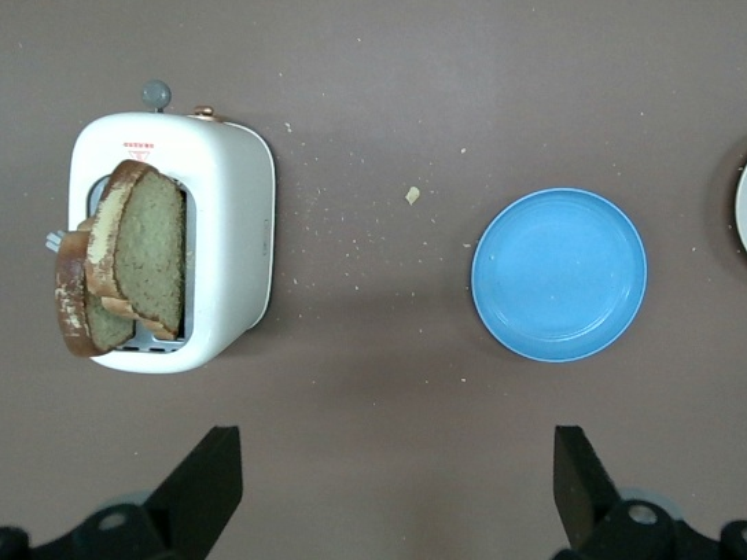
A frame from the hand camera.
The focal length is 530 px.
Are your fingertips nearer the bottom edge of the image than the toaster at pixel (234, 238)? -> Yes.
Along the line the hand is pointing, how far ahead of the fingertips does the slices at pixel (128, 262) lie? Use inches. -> About 8.1 in.
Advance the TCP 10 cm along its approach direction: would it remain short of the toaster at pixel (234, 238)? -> Yes.
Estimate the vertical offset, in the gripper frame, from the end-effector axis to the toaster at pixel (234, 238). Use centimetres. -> Up by 3.4 cm.
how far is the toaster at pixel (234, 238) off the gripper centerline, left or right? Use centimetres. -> Left by 16.7 cm.
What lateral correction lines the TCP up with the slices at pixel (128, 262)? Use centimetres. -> Left by 20.1 cm.
